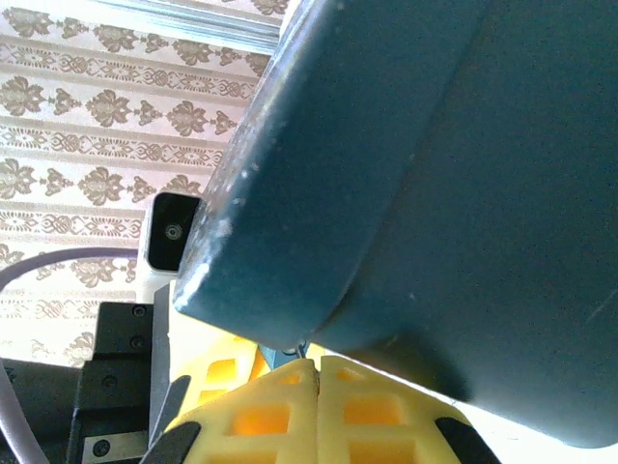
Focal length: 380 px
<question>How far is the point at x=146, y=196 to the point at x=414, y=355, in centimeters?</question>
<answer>approximately 68.9 centimeters</answer>
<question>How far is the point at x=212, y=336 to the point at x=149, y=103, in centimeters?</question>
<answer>approximately 69.1 centimeters</answer>
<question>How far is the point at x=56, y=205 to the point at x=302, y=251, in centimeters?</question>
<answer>approximately 72.2 centimeters</answer>
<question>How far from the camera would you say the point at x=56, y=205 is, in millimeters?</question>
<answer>approximately 633 millimeters</answer>
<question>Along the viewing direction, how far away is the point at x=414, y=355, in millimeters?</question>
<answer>approximately 68 millimeters</answer>
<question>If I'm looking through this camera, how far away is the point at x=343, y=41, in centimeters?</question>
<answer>approximately 4.9 centimeters</answer>
